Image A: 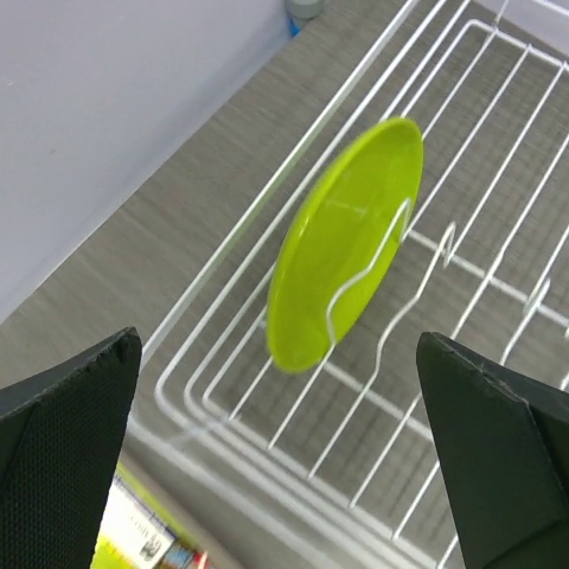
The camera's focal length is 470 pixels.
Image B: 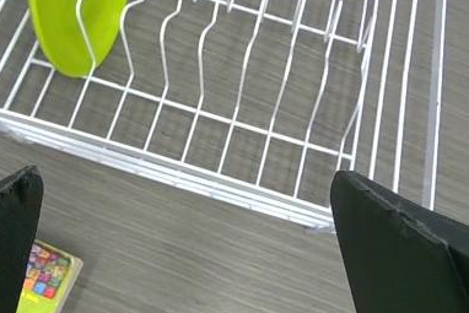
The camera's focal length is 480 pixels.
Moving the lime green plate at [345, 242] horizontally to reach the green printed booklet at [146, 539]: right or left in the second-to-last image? Left.
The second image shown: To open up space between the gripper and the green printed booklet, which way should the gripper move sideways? Right.
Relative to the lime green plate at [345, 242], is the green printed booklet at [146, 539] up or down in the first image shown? Down.
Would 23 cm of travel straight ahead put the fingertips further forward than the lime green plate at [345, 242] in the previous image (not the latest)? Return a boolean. True
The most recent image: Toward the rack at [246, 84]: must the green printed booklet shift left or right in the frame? Right.
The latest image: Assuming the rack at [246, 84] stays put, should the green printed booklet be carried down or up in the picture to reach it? Up.
